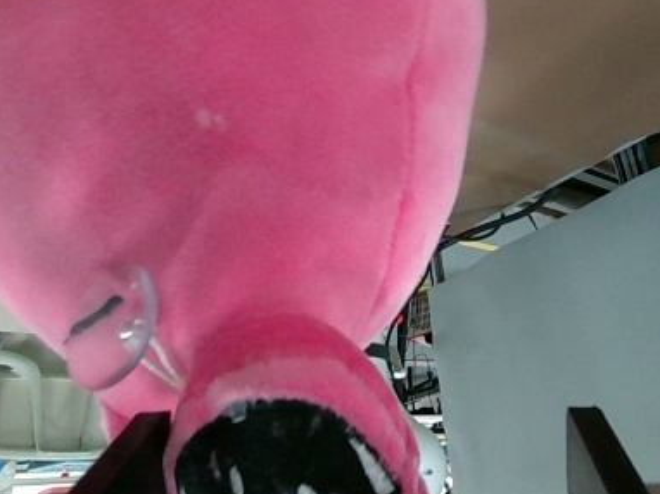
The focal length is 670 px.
Can you confirm the pink toy at <201, 78> lies to the right of the end effector?
no
In the end effector frame, what up/down move lines me up with the pink toy at <201, 78>? Report lengths in cm. Leave out the unit. Use signs: + is down.
-8.3
